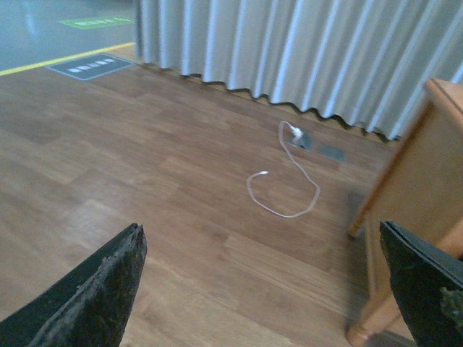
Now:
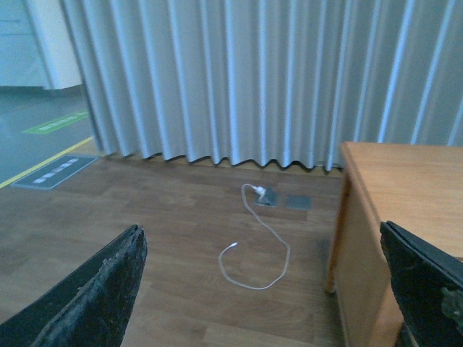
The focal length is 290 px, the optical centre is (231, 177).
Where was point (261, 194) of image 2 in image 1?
[297, 136]
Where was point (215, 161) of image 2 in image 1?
[255, 95]
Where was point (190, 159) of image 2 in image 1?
[229, 87]
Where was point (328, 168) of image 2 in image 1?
[369, 130]
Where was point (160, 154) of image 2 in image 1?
[199, 75]
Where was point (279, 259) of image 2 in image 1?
[306, 196]
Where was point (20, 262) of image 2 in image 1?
[53, 137]
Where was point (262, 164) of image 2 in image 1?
[302, 109]
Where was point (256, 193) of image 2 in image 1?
[292, 133]
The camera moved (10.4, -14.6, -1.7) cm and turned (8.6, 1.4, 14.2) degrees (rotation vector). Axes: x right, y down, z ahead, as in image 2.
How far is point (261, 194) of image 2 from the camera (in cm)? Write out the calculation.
Same point in image 1: (297, 136)
Lens distortion: small
Corrected for the turn = (297, 136) rotated by (-8.6, -1.4, -14.2) degrees = (282, 166)
Disparity in y = 166 − 194 = -28 px
Pixels from centre = 166 − 177 = -11 px
Depth = (focal length × move down − pixels from centre × move ahead) / disparity = (290 × (-14.6) − (-11) × (-1.7)) / (-28) = (-4234 − 18.7) / (-28) = -4252.7 / (-28) = 151.9 cm
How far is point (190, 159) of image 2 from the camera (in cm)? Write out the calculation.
Same point in image 1: (229, 87)
Lens distortion: small
Corrected for the turn = (229, 87) rotated by (-8.6, -1.4, -14.2) degrees = (206, 136)
Disparity in y = 136 − 159 = -23 px
Pixels from centre = 136 − 177 = -41 px
Depth = (focal length × move down − pixels from centre × move ahead) / disparity = (290 × (-14.6) − (-41) × (-1.7)) / (-23) = (-4234 − 69.7) / (-23) = -4303.7 / (-23) = 187.1 cm
